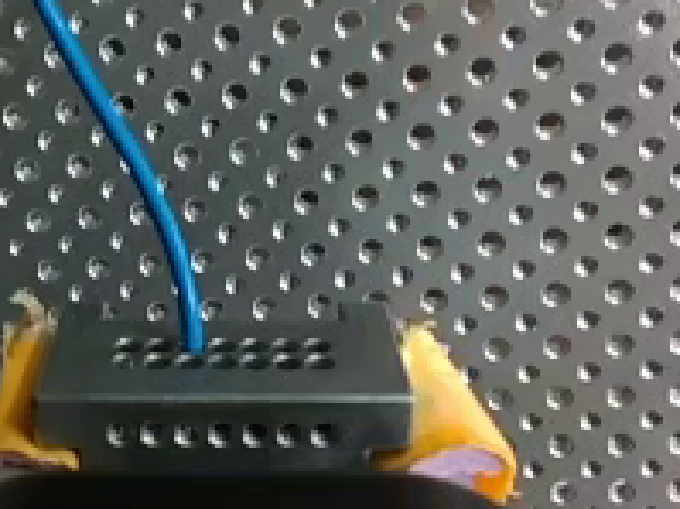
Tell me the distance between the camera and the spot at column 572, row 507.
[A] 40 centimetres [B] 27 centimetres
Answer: [A]
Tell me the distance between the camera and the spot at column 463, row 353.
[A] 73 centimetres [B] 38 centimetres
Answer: [B]
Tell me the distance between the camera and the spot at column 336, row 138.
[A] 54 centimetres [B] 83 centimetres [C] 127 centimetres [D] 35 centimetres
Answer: [D]
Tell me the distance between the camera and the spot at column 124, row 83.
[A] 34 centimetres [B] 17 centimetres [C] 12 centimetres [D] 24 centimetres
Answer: [A]
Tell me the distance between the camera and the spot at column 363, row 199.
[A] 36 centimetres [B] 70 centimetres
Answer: [A]
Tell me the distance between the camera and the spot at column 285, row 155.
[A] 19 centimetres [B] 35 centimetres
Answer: [B]
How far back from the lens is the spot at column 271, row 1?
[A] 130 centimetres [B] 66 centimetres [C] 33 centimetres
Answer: [C]
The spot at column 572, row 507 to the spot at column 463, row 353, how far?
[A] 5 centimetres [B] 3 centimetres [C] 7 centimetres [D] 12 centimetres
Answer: [C]
